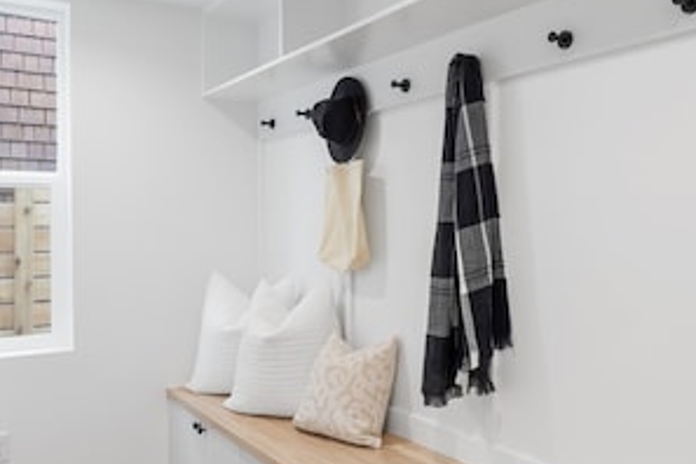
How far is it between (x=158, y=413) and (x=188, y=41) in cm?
182

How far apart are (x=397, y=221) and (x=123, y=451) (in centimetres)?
180

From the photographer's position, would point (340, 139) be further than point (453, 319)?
Yes

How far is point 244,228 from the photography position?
12.1 feet

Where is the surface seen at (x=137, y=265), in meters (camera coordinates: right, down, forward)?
(-0.98, 0.17, 3.44)

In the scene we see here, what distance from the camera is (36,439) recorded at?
3196mm

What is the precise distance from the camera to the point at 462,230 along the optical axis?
2.08 meters

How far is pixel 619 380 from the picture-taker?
1.76 metres

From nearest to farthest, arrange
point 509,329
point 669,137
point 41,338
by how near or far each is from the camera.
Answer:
point 669,137, point 509,329, point 41,338

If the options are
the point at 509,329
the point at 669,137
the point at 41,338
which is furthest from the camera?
the point at 41,338

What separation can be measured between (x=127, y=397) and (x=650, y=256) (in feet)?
8.41

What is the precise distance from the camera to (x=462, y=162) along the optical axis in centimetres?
212

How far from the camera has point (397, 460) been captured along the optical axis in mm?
2309

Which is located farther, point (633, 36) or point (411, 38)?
point (411, 38)

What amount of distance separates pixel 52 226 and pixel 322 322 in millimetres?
1360

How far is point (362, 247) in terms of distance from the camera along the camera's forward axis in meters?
2.76

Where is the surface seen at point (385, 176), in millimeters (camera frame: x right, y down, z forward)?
(151, -203, 2697)

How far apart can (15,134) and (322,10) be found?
4.85 ft

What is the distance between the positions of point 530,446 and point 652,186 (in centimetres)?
84

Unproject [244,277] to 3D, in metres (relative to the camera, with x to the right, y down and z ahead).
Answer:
(-0.52, 0.24, 3.68)

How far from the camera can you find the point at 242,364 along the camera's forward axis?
297 centimetres

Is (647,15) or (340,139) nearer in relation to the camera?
(647,15)

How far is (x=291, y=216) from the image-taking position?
3.43 metres
